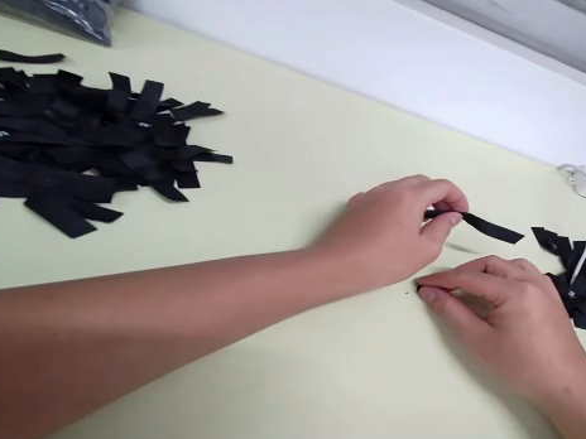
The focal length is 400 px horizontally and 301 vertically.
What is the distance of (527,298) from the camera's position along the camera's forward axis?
0.734 feet

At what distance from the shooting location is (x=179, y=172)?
34.8 centimetres

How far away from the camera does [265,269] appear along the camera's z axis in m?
0.22

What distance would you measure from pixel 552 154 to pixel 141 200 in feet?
1.66

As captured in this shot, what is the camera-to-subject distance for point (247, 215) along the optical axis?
1.079ft

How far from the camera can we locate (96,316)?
0.628ft

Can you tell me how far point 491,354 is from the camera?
0.762 ft

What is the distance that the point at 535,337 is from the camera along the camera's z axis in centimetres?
21.4

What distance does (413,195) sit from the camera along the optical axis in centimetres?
25.4

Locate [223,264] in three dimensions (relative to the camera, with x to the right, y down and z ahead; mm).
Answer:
(-32, 30, 221)

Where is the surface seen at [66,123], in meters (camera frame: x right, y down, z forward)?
(-0.151, -0.091, 0.342)

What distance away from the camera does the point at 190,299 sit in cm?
20.5

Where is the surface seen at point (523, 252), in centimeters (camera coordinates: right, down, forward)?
(23.5, 4.5, 37.1)
